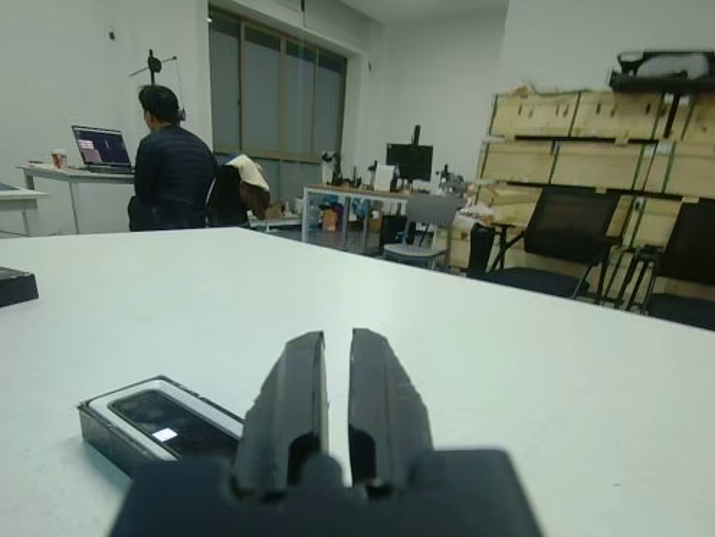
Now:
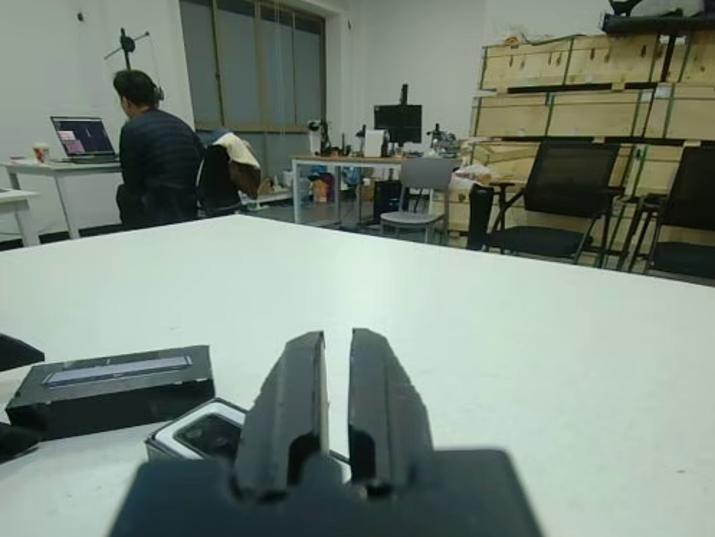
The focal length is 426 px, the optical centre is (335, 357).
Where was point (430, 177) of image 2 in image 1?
[435, 214]
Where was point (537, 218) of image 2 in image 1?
[536, 260]
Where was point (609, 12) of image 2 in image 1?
[616, 70]
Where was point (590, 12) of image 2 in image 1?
[598, 68]
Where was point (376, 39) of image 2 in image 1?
[393, 81]
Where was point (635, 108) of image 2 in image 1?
[637, 163]
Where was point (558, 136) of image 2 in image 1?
[562, 184]
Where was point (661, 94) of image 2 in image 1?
[662, 150]
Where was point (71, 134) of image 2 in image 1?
[90, 144]
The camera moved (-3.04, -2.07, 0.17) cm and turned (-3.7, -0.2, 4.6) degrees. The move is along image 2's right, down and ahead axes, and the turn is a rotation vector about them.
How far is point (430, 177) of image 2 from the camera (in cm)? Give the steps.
Same point in image 1: (435, 214)
Lens distortion: small
With the camera's turn undone = (435, 214) rotated by (3.7, 0.2, -4.6) degrees = (426, 175)
Disparity in x = 426 - 430 = -4 px, too small to triangulate
Depth by eye: about 306.7 cm
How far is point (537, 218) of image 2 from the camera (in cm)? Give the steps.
Same point in image 1: (536, 260)
Lens distortion: small
With the camera's turn undone = (536, 260) rotated by (3.7, 0.2, -4.6) degrees = (532, 214)
Disparity in x = 532 - 537 = -5 px, too small to triangulate
Depth by eye: about 264.4 cm
